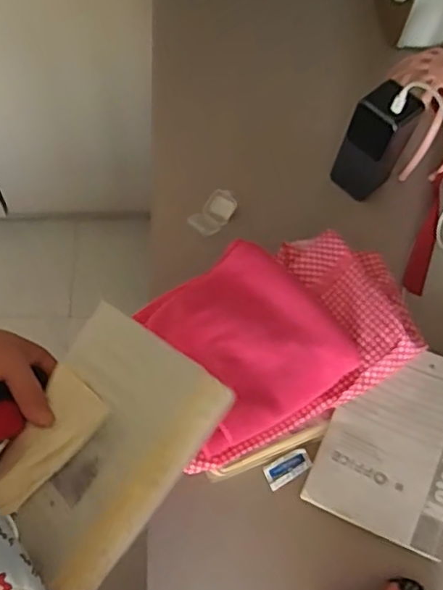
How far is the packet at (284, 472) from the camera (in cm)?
58.9
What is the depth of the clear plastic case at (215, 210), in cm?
69.2
